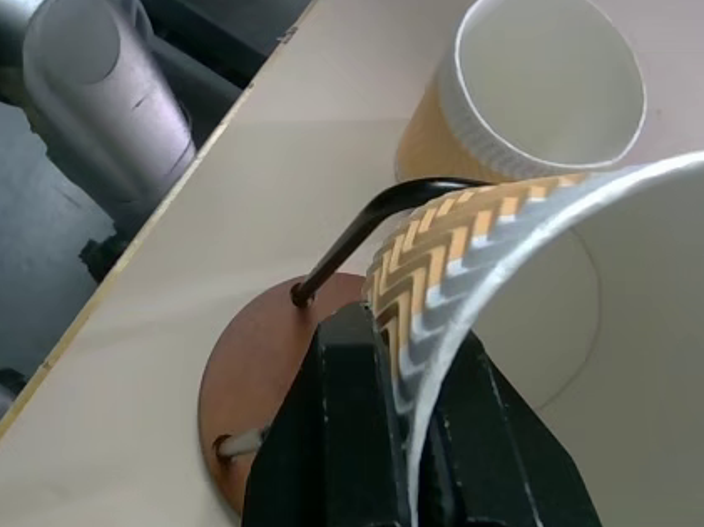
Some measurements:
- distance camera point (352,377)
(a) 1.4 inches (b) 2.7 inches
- b
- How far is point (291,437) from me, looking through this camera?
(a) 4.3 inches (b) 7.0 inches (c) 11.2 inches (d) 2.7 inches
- d
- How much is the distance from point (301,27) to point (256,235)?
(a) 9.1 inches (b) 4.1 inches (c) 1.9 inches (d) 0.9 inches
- b
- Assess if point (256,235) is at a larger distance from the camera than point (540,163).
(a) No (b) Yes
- b
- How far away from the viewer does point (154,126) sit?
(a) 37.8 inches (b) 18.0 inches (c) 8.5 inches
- b
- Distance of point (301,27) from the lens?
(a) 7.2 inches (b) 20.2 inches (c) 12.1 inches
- c
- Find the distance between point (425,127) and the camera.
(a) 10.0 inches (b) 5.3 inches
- a
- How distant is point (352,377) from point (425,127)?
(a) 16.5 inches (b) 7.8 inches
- b
